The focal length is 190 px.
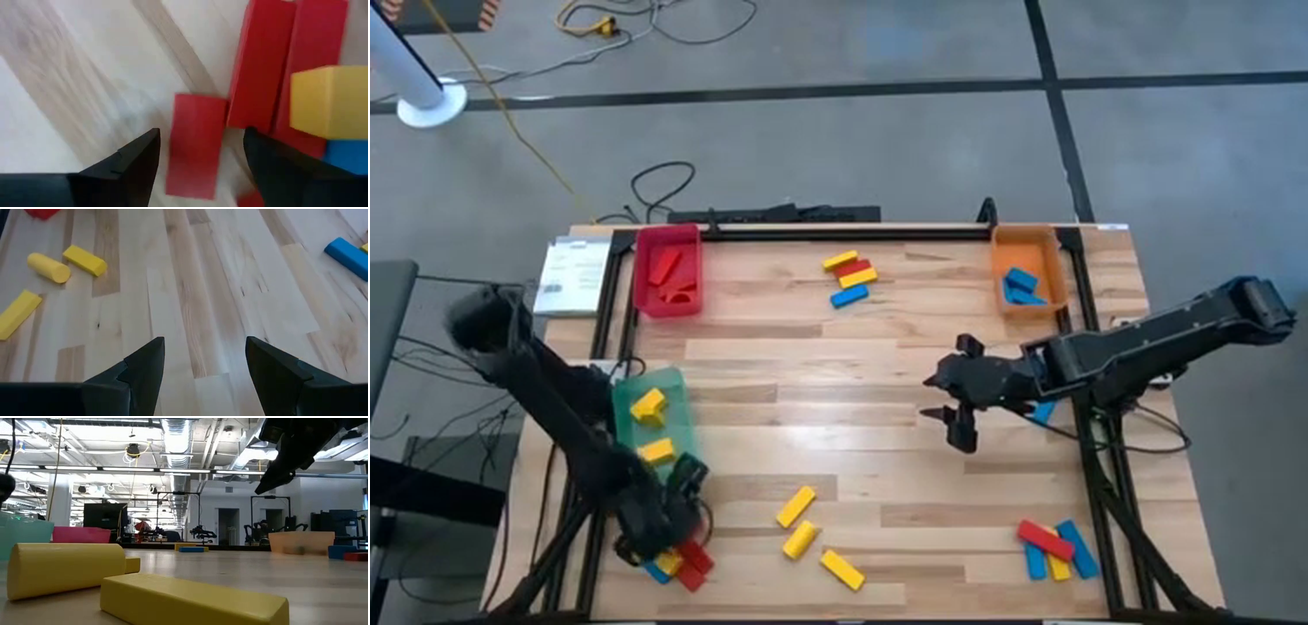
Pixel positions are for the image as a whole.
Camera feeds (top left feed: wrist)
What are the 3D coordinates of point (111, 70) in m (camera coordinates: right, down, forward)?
(-0.045, -0.021, 0.112)

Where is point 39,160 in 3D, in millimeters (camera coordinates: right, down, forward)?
(-93, 36, 118)

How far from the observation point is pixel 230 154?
11.2cm

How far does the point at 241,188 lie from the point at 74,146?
107mm

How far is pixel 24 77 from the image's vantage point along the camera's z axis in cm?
11.4

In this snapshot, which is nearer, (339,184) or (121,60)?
(339,184)

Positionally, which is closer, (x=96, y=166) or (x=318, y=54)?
(x=96, y=166)

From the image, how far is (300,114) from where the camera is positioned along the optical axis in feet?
0.290

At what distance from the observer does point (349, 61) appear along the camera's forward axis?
10.5 centimetres

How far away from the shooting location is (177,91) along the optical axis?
111mm

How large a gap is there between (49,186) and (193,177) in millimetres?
78

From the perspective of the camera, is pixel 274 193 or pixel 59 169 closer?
pixel 274 193

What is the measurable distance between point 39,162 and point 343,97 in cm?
16.6

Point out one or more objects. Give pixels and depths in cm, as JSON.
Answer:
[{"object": "red block", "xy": [194, 143], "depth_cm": 10.1}]

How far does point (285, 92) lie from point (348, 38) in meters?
0.052

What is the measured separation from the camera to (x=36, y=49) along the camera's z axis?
0.369 ft

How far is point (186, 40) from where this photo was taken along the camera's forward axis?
0.355 ft

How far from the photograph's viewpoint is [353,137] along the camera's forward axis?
70 millimetres
